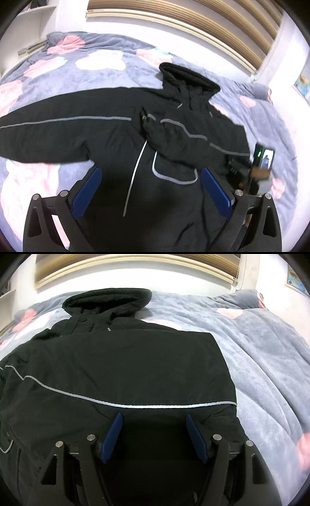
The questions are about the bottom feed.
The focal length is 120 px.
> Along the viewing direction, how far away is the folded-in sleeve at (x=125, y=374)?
11.6cm
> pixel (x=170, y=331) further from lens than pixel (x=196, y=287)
no
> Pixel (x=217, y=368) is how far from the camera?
12.6cm
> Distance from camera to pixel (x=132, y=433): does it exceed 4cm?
yes
